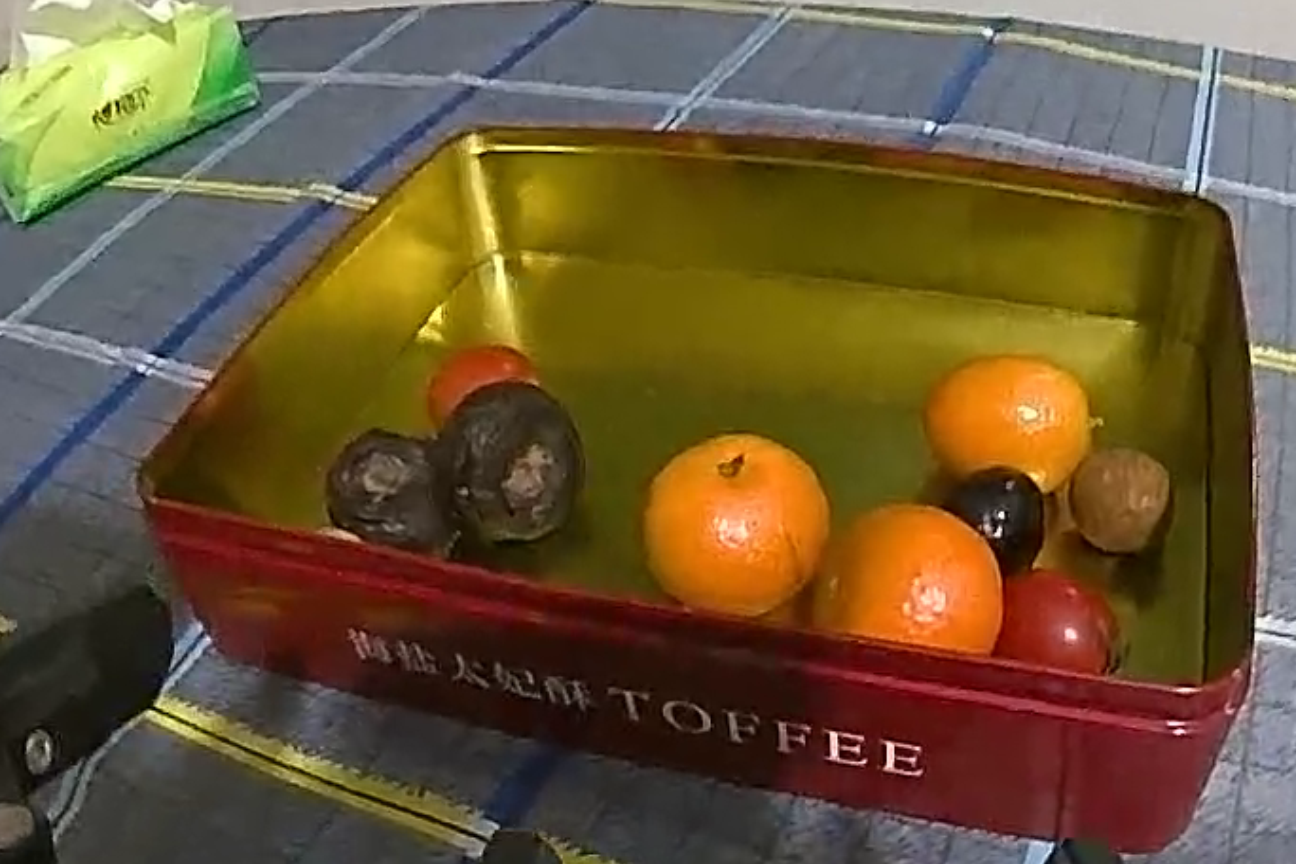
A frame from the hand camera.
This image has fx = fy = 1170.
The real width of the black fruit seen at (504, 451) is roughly 3 cm.
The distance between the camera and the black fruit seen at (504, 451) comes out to 26 cm.
